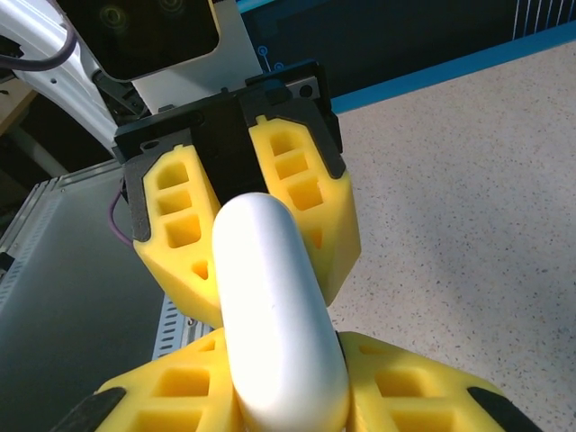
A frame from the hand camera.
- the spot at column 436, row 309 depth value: 376 mm
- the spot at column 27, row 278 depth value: 644 mm
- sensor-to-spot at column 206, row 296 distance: 94 mm
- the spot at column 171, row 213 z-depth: 110 mm
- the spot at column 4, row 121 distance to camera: 1403 mm
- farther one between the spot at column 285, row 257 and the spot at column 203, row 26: the spot at column 203, row 26
